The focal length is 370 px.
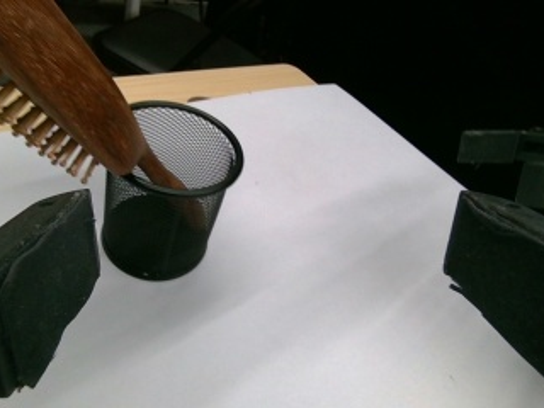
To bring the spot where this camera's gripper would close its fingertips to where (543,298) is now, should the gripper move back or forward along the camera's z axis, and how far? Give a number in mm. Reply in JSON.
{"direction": "back", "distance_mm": 40}

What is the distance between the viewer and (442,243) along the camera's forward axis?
16.71 inches

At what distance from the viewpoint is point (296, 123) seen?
491 millimetres

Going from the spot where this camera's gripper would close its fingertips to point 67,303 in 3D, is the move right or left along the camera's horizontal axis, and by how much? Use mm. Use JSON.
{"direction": "left", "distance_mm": 44}

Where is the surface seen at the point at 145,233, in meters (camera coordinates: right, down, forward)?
(-0.082, 0.019, 0.234)

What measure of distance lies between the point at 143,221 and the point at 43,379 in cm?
10.6

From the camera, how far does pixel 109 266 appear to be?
26.4cm

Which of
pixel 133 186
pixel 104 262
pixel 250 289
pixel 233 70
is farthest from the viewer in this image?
pixel 233 70

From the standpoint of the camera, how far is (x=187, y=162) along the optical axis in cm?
27.9

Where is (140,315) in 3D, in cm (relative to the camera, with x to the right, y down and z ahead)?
(-9.0, 7.6, 24.7)

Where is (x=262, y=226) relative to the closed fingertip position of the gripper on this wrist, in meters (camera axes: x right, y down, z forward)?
(-0.012, 0.019, 0.232)

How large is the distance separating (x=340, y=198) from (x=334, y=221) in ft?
0.14

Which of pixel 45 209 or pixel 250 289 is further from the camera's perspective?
pixel 250 289

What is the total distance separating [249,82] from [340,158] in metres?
0.20

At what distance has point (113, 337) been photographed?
9.10 inches

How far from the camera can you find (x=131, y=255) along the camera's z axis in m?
0.25

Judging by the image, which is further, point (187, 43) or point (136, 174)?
point (187, 43)

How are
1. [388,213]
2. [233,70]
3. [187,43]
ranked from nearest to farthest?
[388,213], [233,70], [187,43]

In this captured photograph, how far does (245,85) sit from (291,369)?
0.42m

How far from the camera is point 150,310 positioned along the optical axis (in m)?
0.25

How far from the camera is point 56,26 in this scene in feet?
0.48

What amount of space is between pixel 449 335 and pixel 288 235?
0.547ft

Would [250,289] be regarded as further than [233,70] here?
No

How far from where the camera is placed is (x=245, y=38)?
1262 mm

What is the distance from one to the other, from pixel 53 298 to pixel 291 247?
0.28 metres

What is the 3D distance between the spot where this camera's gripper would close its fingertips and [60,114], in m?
0.10

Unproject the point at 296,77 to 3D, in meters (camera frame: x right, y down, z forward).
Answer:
(0.041, -0.218, 0.639)
